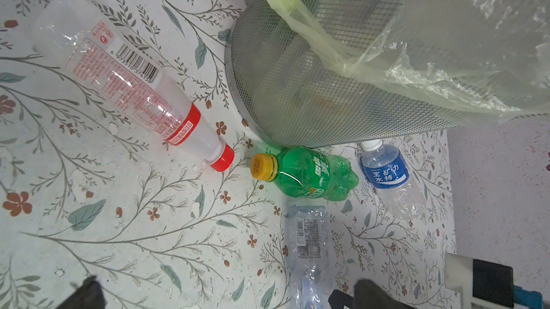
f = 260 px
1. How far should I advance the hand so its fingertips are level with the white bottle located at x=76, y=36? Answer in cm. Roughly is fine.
Approximately 15 centimetres.
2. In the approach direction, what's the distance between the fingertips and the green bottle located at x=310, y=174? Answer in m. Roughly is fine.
Approximately 0.21 metres.
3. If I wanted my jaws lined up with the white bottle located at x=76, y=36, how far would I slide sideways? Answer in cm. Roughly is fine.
12 centimetres to the left.
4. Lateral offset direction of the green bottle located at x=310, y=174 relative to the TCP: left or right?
Right.
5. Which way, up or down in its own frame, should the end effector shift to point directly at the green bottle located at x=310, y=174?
Down.
